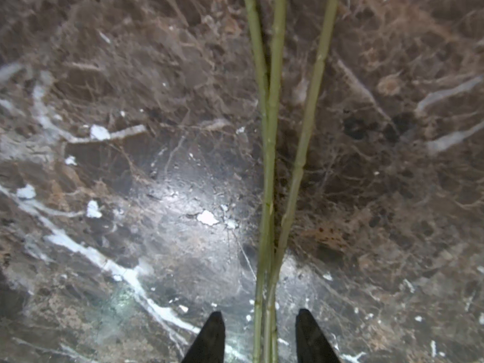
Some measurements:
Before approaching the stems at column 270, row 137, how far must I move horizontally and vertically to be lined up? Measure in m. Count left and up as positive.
[-0.004, 0.066]

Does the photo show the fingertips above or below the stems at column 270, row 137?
below

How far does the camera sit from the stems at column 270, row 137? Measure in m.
0.097

